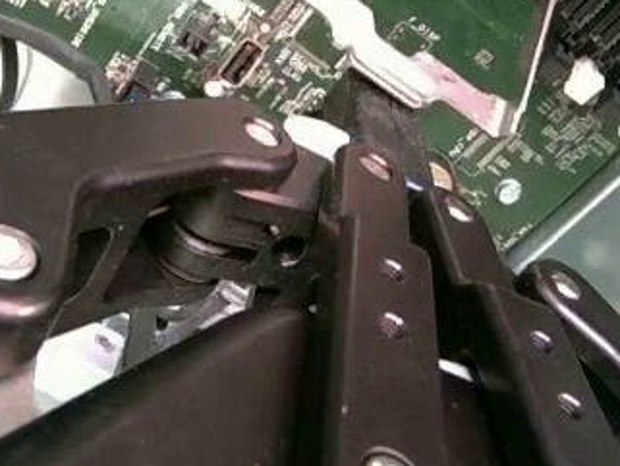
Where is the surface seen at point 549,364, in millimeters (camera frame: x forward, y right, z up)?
(92, 28, -15)

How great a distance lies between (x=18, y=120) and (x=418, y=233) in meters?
0.065

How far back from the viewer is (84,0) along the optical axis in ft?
0.641

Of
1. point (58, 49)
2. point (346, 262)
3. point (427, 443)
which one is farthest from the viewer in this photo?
point (58, 49)

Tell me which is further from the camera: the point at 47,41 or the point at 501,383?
the point at 47,41

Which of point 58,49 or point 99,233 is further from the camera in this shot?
point 58,49

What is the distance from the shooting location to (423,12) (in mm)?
197

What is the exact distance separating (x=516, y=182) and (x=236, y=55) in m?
0.092

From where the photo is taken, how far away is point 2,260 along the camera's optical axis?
0.070 m

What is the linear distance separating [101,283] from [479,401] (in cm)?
4.9

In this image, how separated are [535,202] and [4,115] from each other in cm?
17.7

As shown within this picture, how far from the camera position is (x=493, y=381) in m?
0.092

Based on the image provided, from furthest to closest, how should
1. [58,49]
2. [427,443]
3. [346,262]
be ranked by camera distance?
1. [58,49]
2. [346,262]
3. [427,443]

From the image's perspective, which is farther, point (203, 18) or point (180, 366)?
point (203, 18)

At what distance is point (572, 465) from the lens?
0.077m

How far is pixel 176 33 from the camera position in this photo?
0.658 feet

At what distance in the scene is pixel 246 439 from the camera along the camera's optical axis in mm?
70

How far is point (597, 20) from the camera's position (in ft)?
0.633

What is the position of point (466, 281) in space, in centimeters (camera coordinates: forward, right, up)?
(10.9, 2.2, -0.7)

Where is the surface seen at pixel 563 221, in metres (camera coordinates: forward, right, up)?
(0.229, 0.075, 0.004)

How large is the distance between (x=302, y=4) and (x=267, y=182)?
9.8cm

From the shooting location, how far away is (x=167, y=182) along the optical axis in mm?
96
